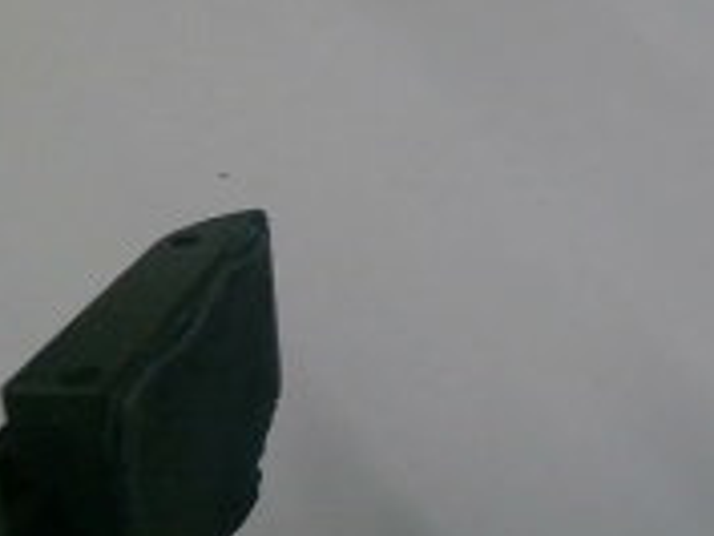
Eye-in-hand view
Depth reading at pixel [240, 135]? 19.8 centimetres
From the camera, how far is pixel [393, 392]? 16.2 centimetres
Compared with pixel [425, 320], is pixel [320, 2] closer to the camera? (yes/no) no
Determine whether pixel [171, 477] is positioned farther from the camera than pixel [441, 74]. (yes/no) no
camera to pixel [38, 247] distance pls 17.4 centimetres
